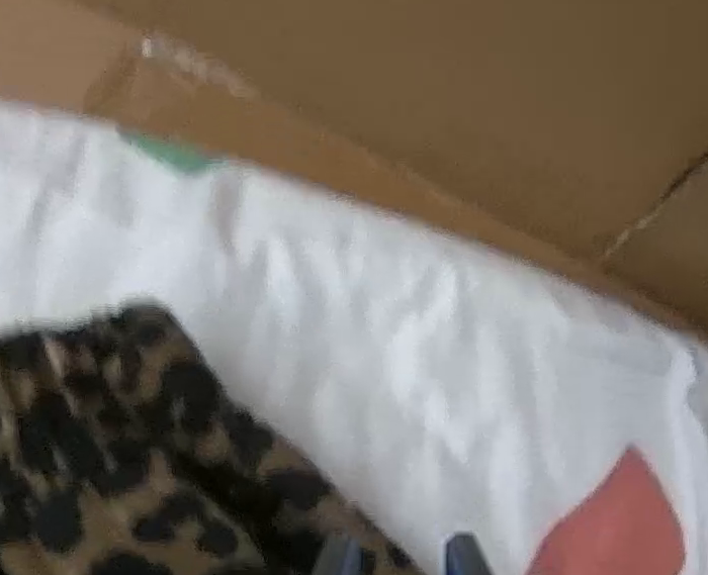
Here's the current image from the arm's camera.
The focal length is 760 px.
Distance of the garment at (3, 494) relative to the surface at (131, 82)? Roughly is fine. approx. 18 centimeters
Which is more close to camera, the surface at (131, 82) or the garment at (3, 494)? the garment at (3, 494)
How far does the surface at (540, 233) sit from the surface at (167, 362)? Roughly is fine. approx. 16 centimeters
farther from camera: the surface at (540, 233) or the surface at (63, 319)? the surface at (540, 233)
what's the real distance the surface at (612, 153) to the surface at (435, 179)
Roughly is fine. approx. 7 centimeters
Does the surface at (100, 19) sit beyond the 20 centimeters mark from the camera? Return a boolean. true
